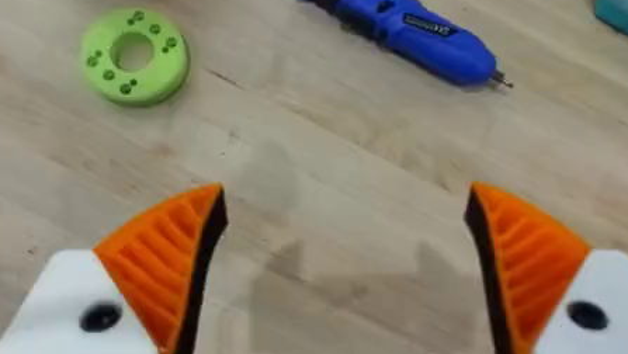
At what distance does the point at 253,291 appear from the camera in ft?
1.494

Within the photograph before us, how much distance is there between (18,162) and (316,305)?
0.292 m

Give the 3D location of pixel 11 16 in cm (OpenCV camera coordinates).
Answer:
(-28.0, -15.0, 48.7)

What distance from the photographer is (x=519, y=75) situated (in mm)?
514

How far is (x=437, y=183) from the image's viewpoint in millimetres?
486

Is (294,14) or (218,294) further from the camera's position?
(294,14)

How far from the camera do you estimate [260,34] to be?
0.502m

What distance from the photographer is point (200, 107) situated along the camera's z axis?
0.484 meters

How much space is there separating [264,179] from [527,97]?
0.275 m

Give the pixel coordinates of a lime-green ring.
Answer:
(135, 56)

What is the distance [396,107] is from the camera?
498 mm

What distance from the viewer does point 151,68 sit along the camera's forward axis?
0.466m

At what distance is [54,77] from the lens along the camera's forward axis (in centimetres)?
47.9

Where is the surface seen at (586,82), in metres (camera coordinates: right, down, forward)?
(0.280, -0.097, 0.518)

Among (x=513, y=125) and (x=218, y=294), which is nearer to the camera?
(x=218, y=294)

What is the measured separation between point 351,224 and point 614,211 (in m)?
0.261

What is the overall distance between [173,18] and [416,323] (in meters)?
0.366
